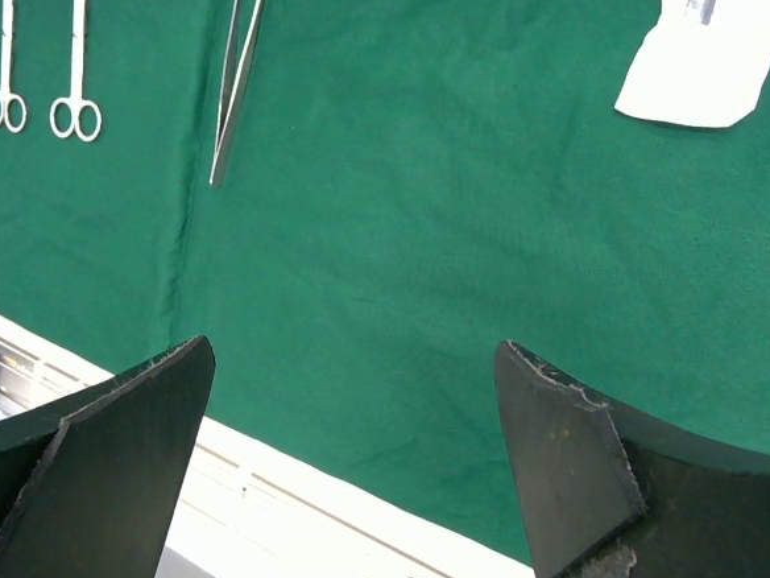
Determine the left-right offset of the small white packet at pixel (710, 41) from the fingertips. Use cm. For the fingers to line up with the small white packet at pixel (710, 41), the hand should shift 14.8 cm to the right.
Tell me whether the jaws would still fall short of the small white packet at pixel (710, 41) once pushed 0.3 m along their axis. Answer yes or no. no
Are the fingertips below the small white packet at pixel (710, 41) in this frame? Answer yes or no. Yes.
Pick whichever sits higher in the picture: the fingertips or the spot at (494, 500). The fingertips are higher in the picture.
